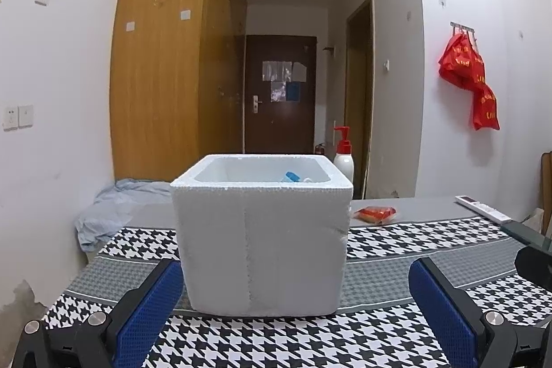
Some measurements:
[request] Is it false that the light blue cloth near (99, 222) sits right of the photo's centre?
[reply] yes
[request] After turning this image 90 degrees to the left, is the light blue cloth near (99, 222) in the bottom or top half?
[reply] bottom
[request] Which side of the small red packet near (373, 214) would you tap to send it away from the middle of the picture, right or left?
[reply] left
